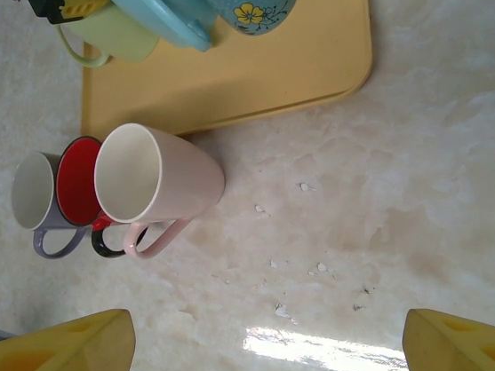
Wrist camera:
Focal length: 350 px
With pixel rows counted downward from the top edge, which has the larger row number, the blue mug at pixel column 253, row 4 or the pale pink mug at pixel column 164, row 188? the pale pink mug
Pulling a string tight with the pale pink mug at pixel column 164, row 188 as the anchor and the blue mug at pixel column 253, row 4 as the far end, which way does it stretch in the image, left or right? right
Would the blue mug at pixel column 253, row 4 have to shift right in the image to move horizontally toward the green mug at pixel column 109, row 30? no
Moving sideways at a steady speed, the pale pink mug at pixel column 164, row 188 would exit the picture slowest by heading which way, left or right? right
